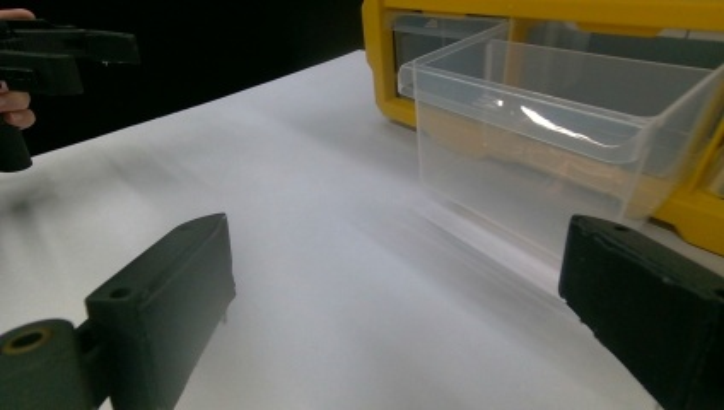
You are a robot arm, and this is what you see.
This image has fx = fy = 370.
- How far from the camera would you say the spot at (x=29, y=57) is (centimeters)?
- It's about 22.3 centimeters away.
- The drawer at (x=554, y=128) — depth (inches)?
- I'd say 5.6 inches.
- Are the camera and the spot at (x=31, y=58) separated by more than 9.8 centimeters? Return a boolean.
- true
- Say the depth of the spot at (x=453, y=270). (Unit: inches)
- It's roughly 8.4 inches from the lens.
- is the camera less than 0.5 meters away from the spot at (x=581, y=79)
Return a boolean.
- true
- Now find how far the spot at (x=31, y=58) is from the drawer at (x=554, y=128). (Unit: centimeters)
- The distance is about 29.1 centimeters.
